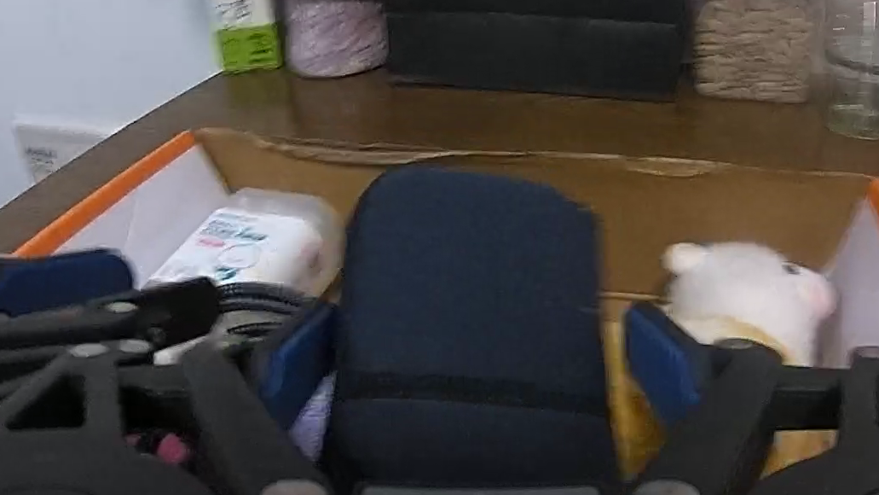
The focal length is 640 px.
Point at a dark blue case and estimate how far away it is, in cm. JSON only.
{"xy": [469, 313], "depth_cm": 12.7}
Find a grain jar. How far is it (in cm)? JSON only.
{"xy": [754, 23], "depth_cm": 44.7}
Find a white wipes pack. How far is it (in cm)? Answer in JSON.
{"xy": [243, 245], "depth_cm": 25.9}
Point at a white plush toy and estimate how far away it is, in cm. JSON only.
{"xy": [745, 288], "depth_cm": 20.1}
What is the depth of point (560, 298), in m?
0.13
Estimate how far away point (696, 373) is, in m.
0.09
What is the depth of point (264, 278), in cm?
24.4
